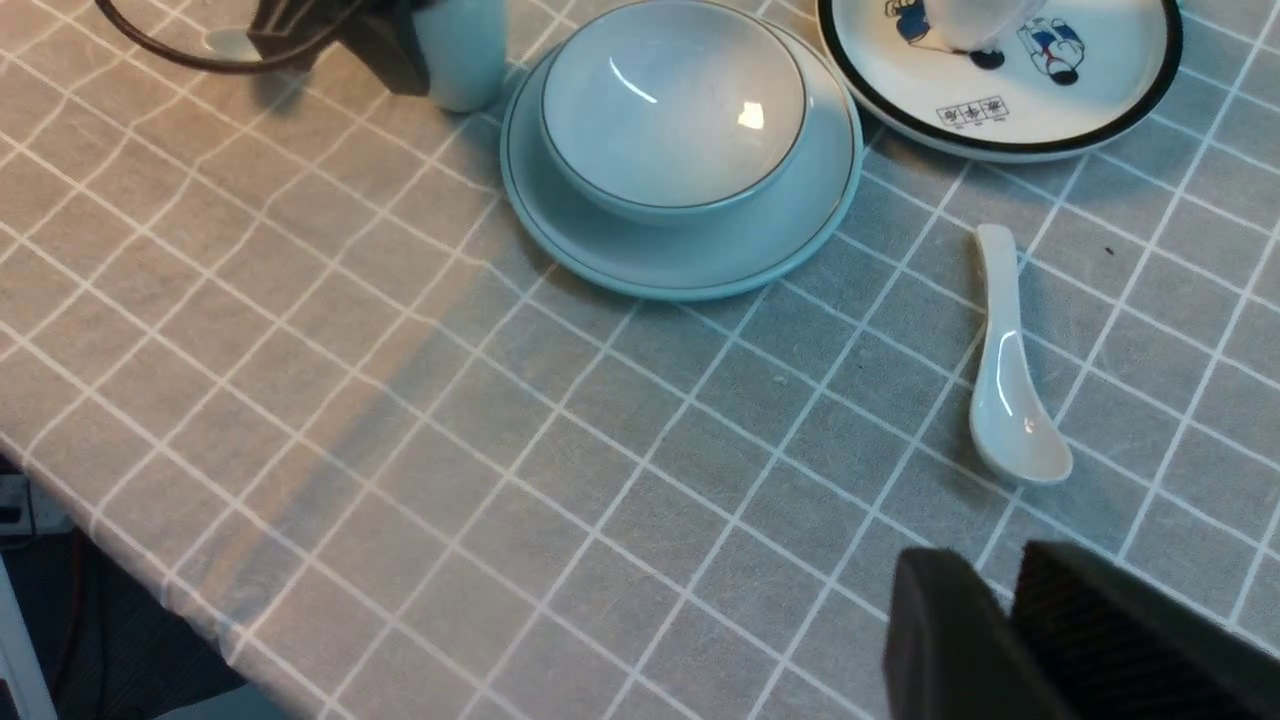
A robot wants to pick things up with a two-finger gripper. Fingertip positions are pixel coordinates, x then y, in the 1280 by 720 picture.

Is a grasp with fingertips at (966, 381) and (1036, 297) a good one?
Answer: No

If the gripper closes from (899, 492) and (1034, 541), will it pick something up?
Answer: No

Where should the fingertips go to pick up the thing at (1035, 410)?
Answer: [[945, 355], [1041, 350]]

